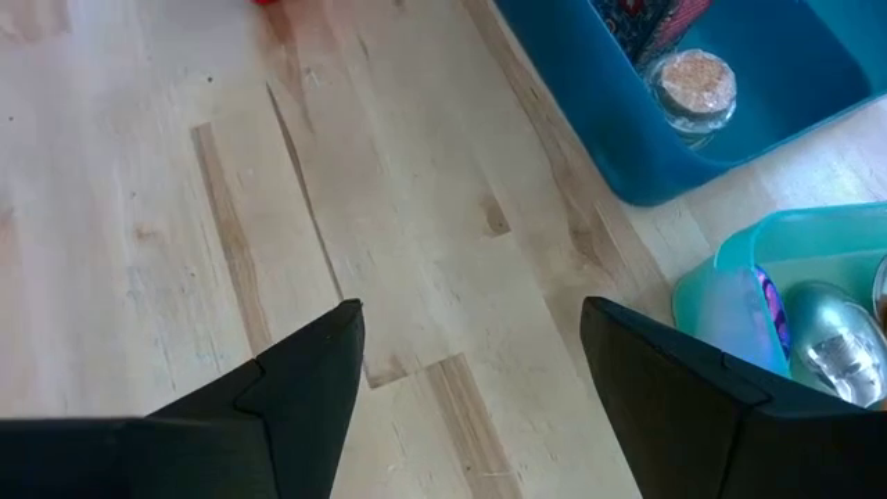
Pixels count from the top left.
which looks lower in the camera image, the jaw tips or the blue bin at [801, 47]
The jaw tips
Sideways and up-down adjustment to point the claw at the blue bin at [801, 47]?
19 centimetres to the right and 7 centimetres up
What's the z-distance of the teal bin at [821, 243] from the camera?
Approximately 20 centimetres
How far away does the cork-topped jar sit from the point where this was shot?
Approximately 17 centimetres
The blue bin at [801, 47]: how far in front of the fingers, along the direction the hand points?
Approximately 18 centimetres
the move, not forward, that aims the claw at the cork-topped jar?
9 centimetres to the right and 6 centimetres up
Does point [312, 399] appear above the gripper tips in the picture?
No
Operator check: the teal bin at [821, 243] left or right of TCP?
Right
